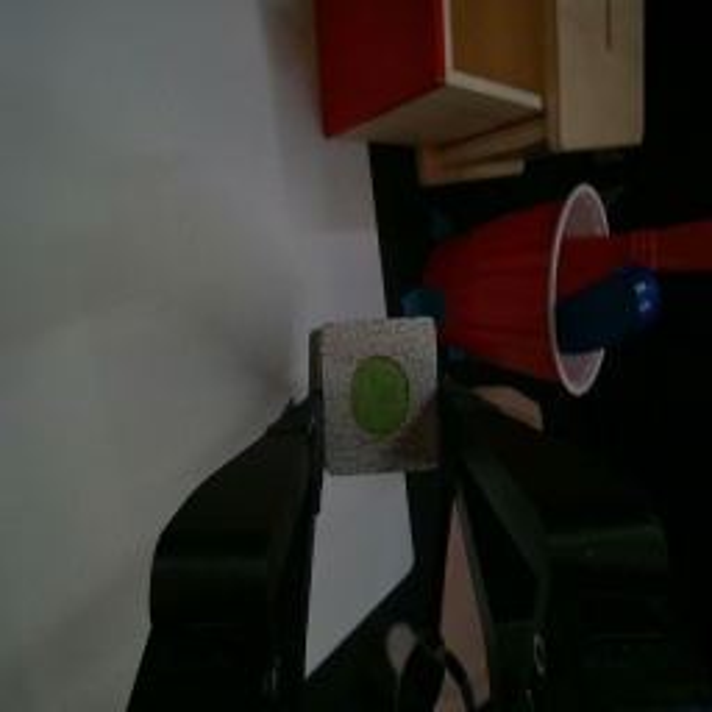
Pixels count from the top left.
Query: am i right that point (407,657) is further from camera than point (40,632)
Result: yes
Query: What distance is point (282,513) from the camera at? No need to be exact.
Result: 3 inches
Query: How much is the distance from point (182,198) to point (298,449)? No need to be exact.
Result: 6 inches
